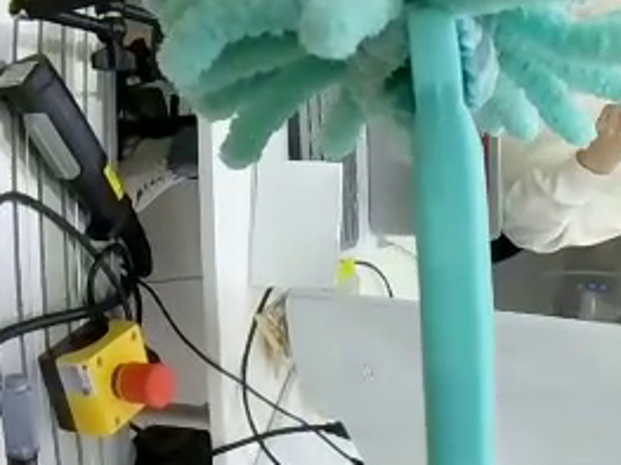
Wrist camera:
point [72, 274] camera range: 732 mm
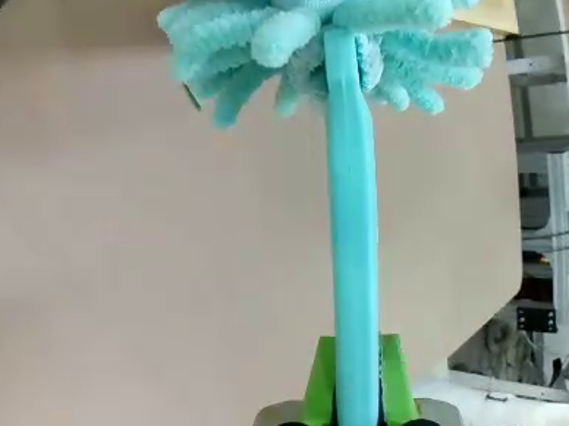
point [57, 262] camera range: 300 mm
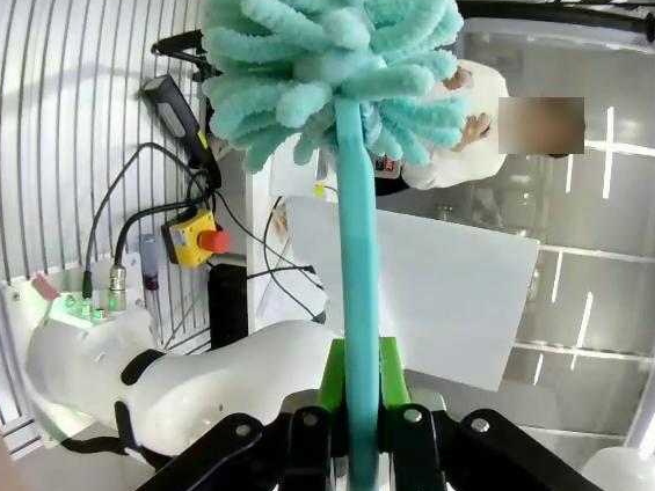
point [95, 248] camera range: 527 mm
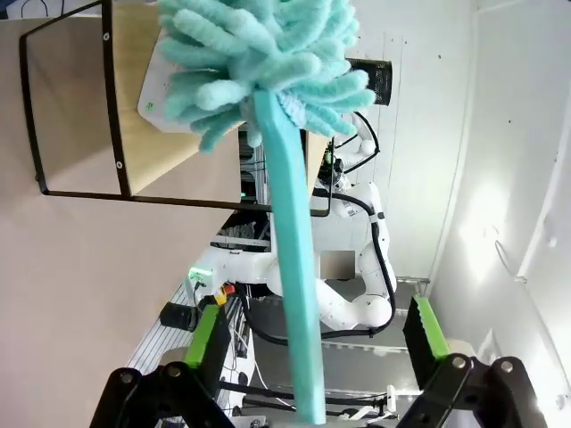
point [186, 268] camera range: 795 mm
